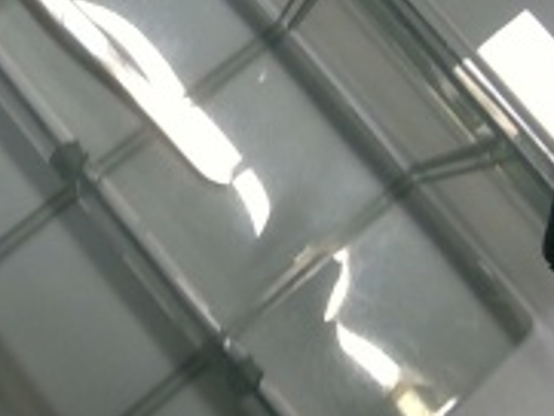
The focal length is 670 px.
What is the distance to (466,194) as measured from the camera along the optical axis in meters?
0.170

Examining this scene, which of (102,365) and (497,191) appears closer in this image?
(102,365)

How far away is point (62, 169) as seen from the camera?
0.150 metres

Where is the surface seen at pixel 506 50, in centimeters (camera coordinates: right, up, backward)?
(5.8, 4.1, -17.9)

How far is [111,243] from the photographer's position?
0.496 ft

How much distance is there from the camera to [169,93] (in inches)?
6.22

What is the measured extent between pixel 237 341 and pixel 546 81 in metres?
0.103

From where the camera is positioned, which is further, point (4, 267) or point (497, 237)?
point (497, 237)

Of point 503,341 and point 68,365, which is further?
point 503,341

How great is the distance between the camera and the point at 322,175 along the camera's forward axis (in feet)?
0.539

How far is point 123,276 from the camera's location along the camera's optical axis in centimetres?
15.1

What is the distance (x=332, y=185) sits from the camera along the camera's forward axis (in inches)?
6.47

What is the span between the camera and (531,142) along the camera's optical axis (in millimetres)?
178

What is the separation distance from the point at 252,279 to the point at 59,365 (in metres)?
0.048

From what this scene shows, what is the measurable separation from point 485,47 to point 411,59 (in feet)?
0.066

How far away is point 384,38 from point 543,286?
2.80 inches

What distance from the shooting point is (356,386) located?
162mm

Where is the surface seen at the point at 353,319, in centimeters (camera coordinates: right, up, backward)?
(1.7, -2.6, -16.3)

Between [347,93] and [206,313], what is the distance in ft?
0.207

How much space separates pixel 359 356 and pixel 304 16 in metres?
0.083

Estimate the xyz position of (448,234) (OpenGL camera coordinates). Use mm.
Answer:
(40, -6, -169)
